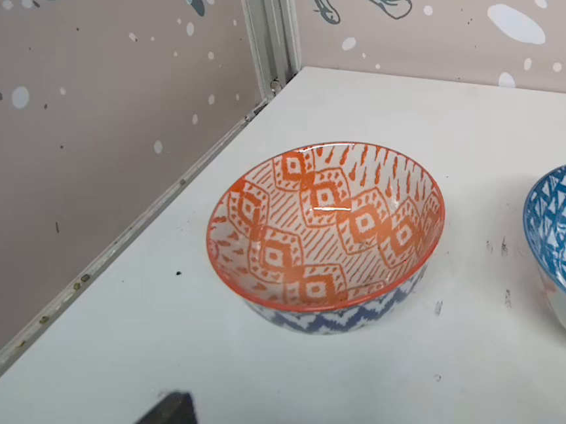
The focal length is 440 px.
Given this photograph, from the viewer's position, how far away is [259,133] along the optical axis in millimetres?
405

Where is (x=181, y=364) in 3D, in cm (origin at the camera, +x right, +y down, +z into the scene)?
(-4.5, 6.9, 25.2)

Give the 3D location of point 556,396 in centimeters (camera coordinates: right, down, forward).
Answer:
(12.6, 8.1, 18.9)

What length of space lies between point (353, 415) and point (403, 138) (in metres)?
0.219

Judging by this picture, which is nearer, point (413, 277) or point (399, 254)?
point (413, 277)

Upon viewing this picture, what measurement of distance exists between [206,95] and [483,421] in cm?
37.6

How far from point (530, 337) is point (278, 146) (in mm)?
243

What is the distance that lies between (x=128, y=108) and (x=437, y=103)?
10.33 inches

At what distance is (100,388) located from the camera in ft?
0.828

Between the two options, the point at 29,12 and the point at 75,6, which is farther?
the point at 75,6

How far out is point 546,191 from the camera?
0.689ft

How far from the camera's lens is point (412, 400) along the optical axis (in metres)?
0.207

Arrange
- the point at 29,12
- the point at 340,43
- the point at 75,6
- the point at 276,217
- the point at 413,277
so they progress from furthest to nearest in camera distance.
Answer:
the point at 340,43 → the point at 75,6 → the point at 29,12 → the point at 276,217 → the point at 413,277

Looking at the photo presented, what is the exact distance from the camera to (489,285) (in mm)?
238

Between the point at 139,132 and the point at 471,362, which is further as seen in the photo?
the point at 139,132

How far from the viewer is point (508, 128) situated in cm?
34.4

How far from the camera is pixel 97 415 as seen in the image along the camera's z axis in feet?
0.797

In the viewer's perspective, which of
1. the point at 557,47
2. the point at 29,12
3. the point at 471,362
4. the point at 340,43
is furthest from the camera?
the point at 340,43

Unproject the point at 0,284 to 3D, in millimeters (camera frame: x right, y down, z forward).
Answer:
(-165, 39, 342)

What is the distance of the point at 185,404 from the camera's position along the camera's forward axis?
4.16 inches

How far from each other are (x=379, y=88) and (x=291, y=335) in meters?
0.272

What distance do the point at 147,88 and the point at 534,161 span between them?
32.3 centimetres

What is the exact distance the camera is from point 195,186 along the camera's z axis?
361 mm
